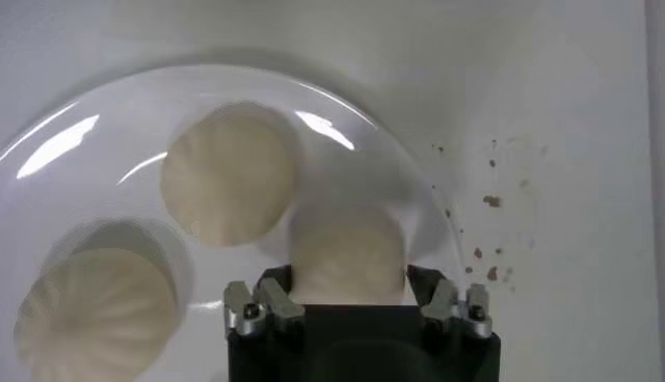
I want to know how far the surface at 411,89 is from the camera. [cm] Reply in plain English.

The distance between the lens and the surface at 411,89 is 26.1 cm.

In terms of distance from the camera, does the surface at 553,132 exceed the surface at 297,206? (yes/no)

Yes

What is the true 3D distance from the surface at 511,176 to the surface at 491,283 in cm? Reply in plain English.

Measured in 3D, the distance from the surface at 511,176 to the surface at 491,283 is 8.5 cm.

